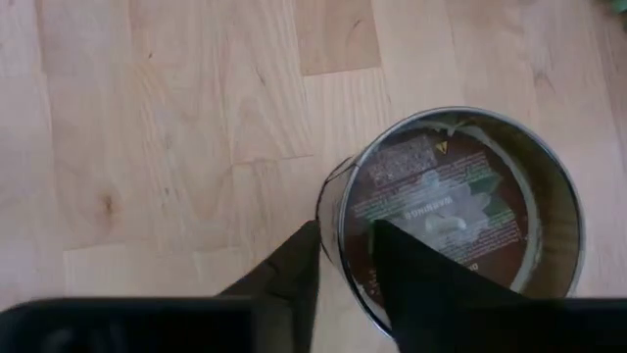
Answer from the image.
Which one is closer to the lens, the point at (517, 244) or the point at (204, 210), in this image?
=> The point at (517, 244), by the look of it.
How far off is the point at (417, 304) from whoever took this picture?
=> The point at (417, 304) sits about 69 mm away.
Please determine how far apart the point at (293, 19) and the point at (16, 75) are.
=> Looks like 156 mm.
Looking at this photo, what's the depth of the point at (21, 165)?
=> About 168 mm from the camera.
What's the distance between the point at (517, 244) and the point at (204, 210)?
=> They're about 145 mm apart.
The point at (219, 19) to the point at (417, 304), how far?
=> Roughly 182 mm.
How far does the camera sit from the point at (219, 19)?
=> It's roughly 182 mm from the lens.
